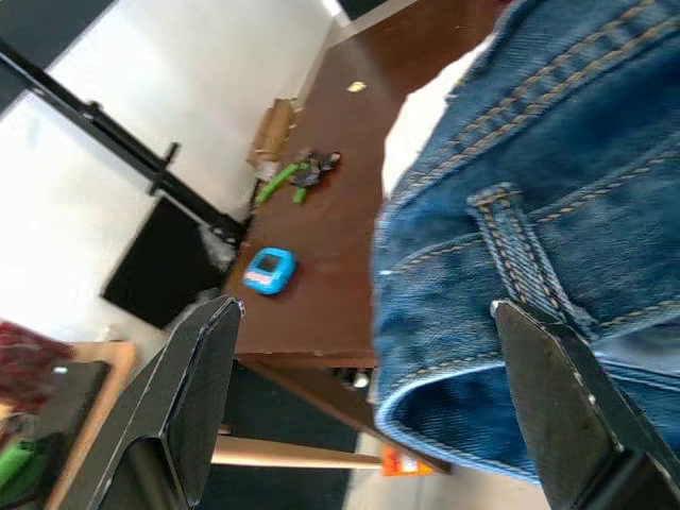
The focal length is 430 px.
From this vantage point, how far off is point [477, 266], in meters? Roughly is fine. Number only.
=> 0.13
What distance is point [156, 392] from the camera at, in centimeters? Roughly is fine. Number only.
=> 7
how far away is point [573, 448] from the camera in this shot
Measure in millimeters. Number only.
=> 75
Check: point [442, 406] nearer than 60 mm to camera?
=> No
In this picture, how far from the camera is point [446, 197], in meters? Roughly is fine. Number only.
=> 0.15
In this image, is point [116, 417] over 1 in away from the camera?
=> Yes
